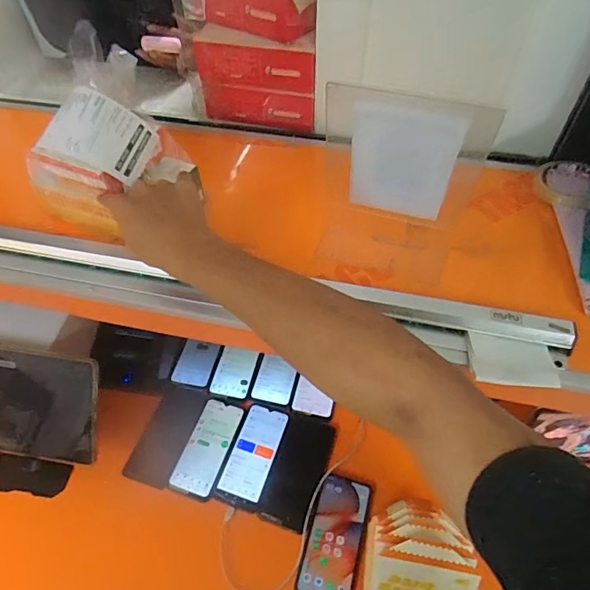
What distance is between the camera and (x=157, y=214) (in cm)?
42.2

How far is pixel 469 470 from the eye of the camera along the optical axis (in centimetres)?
27.1

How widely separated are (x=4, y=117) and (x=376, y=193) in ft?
3.140

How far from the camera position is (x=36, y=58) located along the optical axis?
82.8 cm

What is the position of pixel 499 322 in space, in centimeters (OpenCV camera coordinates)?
(21.0, 2.8, 45.3)

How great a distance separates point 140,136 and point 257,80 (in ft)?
0.790

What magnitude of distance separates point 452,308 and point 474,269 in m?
0.092

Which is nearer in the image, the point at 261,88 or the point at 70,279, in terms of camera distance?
the point at 70,279

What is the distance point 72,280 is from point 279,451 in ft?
1.381

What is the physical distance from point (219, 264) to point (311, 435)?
1.453 feet

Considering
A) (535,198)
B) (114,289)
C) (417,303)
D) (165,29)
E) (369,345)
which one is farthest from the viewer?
(165,29)

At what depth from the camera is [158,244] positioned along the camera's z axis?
41.7 centimetres

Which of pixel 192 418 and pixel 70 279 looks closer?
pixel 70 279

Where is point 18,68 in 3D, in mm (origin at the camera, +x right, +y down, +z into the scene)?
(-500, -409, 796)

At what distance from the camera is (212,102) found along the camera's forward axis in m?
0.697

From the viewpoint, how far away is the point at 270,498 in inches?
27.11

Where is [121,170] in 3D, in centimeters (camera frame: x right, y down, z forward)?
(-19.1, -13.8, 48.6)

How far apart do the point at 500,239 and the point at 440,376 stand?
30.5 cm

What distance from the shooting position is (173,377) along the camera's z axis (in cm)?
81.6

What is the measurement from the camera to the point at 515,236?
1.826ft

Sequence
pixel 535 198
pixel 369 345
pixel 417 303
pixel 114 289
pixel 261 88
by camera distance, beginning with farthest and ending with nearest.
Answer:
pixel 261 88
pixel 535 198
pixel 114 289
pixel 417 303
pixel 369 345

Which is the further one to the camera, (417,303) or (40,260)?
(40,260)

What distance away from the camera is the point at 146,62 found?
0.764m
